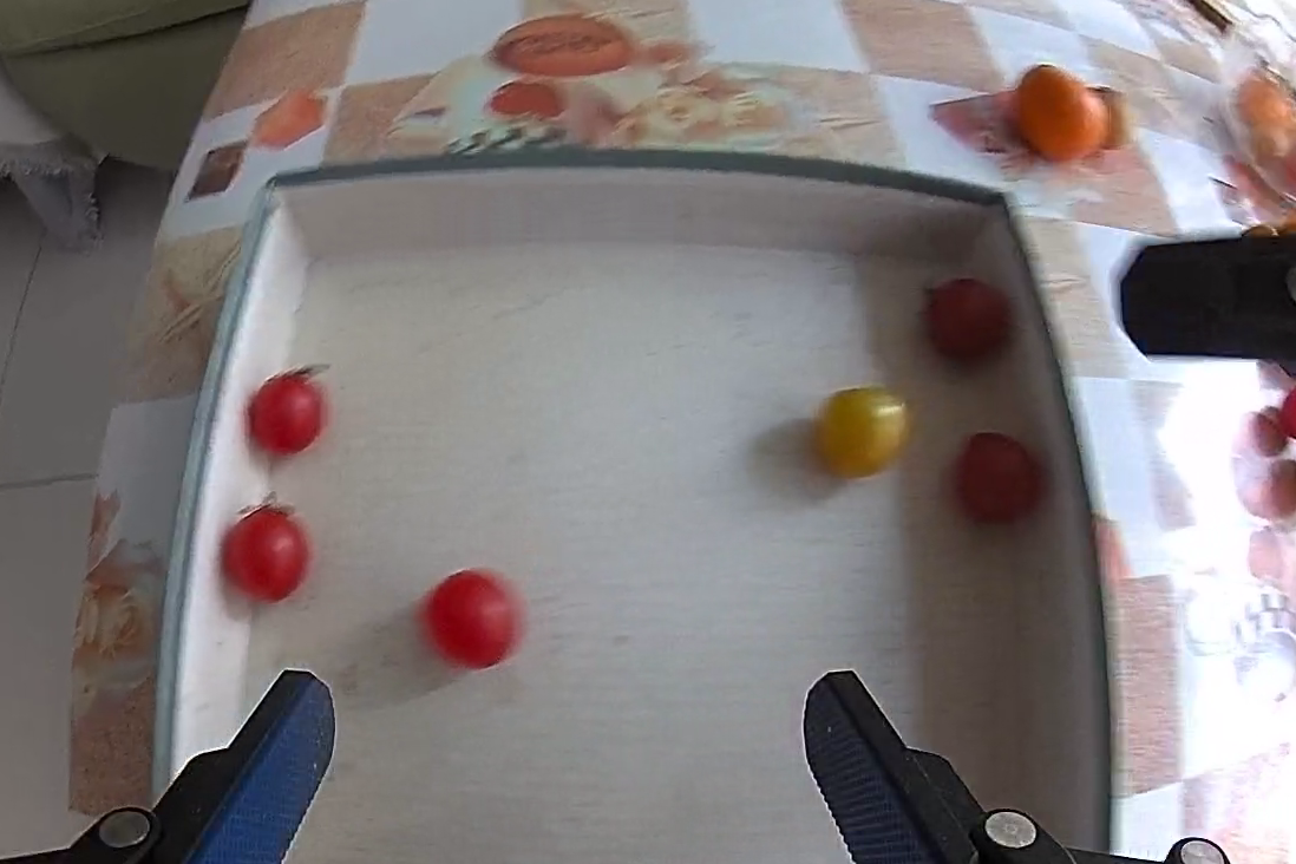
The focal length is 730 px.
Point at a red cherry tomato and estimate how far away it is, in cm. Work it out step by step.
Position in the image: (473, 614)
Edge pixels: (423, 619), (521, 619)
Size in the image = 521 - 423 = 98 px
Real size ~ 2.2 cm
Distance from the camera = focal length * real size / size in the image = 730 * 2.2 / 98 = 16.4 cm
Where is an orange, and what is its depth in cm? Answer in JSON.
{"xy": [1056, 112], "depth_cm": 19.1}
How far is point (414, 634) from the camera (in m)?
0.170
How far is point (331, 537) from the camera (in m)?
0.180
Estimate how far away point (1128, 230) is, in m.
0.203
